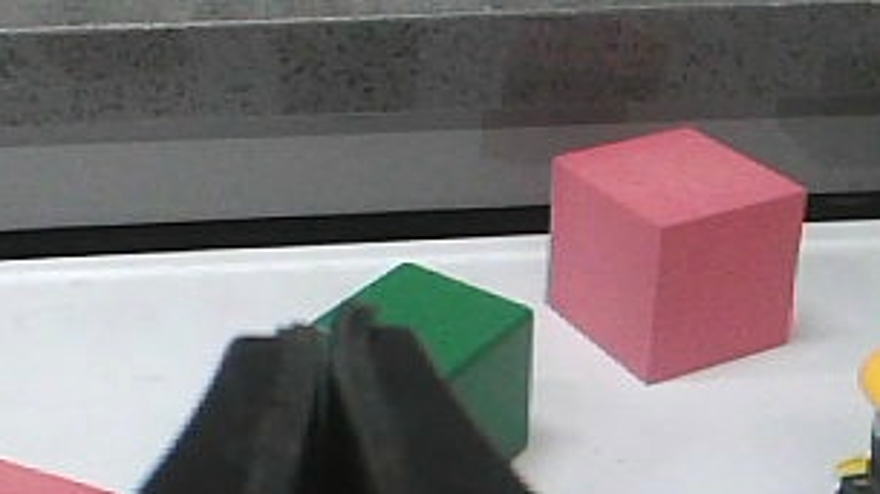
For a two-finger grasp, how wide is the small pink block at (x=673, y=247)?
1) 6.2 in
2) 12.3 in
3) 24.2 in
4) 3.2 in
4

